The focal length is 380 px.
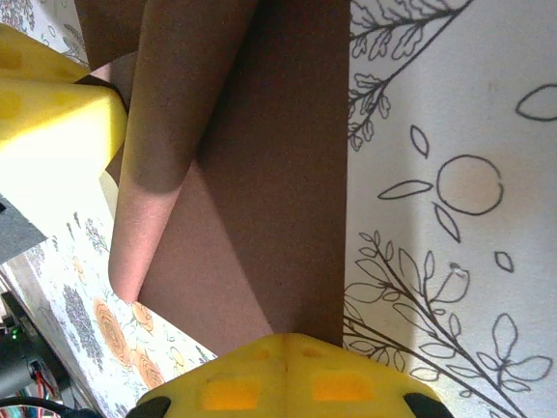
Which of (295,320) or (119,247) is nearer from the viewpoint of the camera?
(295,320)

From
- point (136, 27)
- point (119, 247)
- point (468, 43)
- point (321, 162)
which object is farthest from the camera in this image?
point (119, 247)

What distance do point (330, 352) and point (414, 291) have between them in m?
0.02

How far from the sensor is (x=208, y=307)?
117 mm

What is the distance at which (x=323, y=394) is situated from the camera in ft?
0.23

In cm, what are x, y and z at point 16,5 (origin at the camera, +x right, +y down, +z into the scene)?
(-10.9, -8.5, 15.7)

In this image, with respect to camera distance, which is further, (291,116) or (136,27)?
(136,27)

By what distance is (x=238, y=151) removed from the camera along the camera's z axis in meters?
0.08

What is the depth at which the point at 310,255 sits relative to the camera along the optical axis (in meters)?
0.08

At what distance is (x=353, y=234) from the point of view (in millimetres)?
70

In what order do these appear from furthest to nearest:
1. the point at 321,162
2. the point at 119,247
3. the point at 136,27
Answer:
the point at 119,247 → the point at 136,27 → the point at 321,162

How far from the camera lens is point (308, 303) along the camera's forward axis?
0.275 ft

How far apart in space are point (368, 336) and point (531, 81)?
0.05 metres

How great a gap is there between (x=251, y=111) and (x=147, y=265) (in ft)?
0.24

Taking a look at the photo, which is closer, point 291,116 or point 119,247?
point 291,116

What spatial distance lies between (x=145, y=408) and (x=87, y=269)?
16.0 centimetres

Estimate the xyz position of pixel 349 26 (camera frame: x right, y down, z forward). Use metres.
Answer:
(0.011, -0.028, 0.058)

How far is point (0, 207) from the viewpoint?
9.0cm

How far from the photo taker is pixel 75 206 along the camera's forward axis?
104mm

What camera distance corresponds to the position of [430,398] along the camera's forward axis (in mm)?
61

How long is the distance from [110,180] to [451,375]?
0.13 meters

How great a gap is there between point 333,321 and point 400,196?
0.110 feet

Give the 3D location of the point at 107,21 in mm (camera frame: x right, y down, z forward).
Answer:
(-48, -53, 106)
